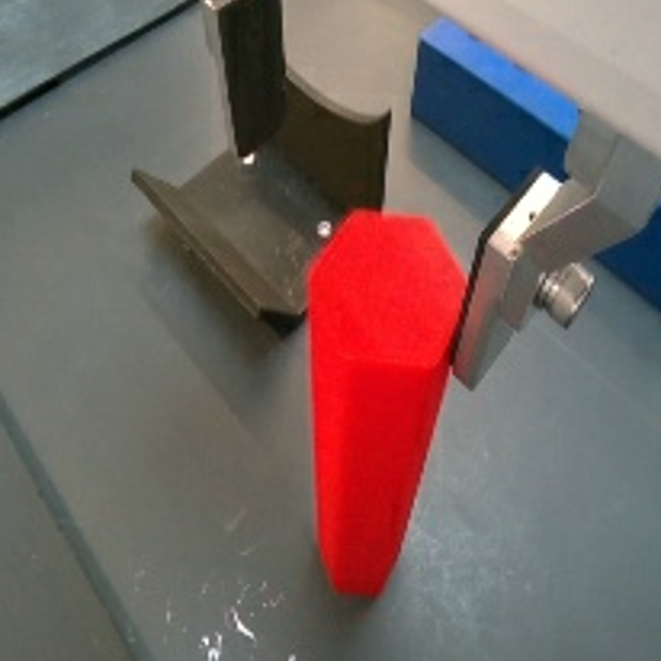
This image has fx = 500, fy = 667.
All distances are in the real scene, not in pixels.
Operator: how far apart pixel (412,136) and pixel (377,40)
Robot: 10.0 centimetres
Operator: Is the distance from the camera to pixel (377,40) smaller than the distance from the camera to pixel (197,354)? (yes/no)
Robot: no
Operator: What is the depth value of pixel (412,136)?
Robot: 37.9 centimetres
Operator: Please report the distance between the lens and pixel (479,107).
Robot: 34.0 centimetres
